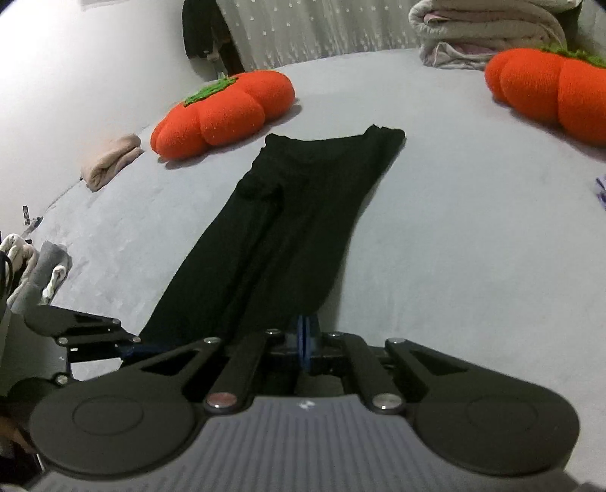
Where in the image do you see a rolled beige towel, and how far from the camera (in metres)? Write not visible for anything that's not in the picture. x=112, y=161, 0.700 m
Between point x=115, y=76 and point x=175, y=141, how far is it (metres)? Use a full sentence. distance from point x=175, y=141 to point x=115, y=76 is roughly 1.813 m
